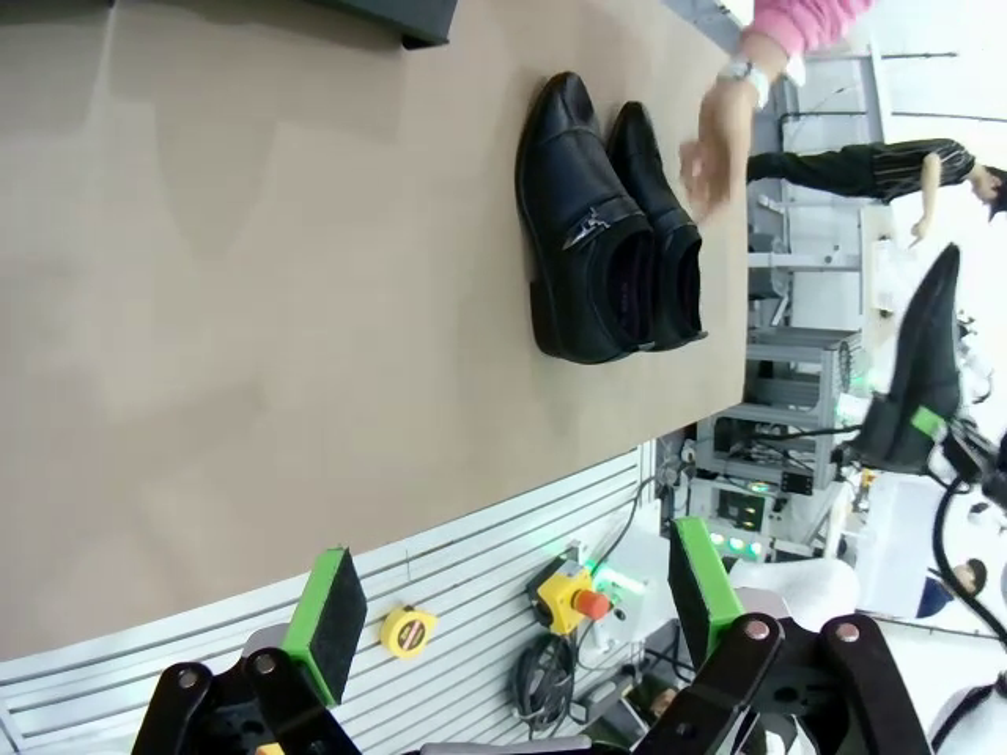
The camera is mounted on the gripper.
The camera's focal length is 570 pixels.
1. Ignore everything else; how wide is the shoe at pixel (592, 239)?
about 10.1 cm
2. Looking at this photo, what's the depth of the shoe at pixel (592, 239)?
about 45.8 cm
